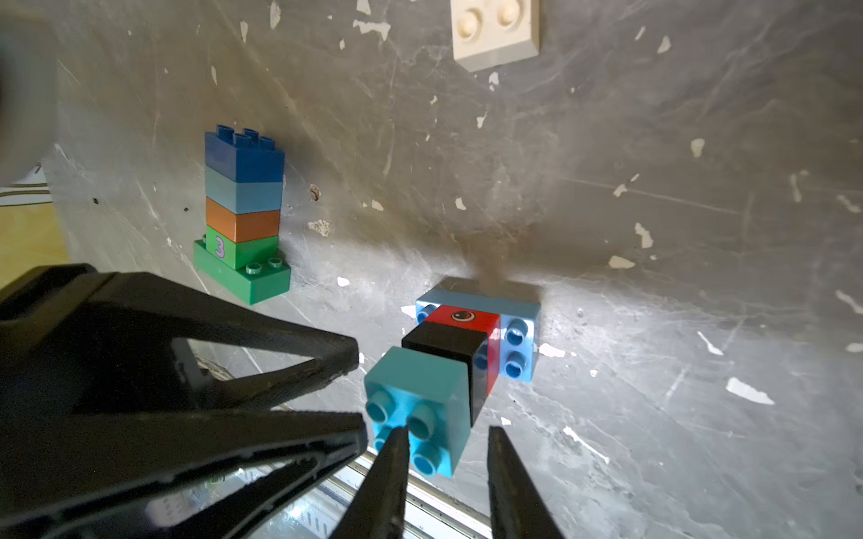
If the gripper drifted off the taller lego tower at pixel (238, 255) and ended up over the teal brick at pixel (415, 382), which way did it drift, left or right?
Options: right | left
right
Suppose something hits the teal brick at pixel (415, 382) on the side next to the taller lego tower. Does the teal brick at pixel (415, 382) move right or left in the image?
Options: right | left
right
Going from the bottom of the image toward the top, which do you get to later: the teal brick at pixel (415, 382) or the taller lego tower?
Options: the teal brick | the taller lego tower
the taller lego tower
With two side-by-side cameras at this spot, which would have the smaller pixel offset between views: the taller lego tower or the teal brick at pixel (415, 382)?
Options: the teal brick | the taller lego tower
the taller lego tower
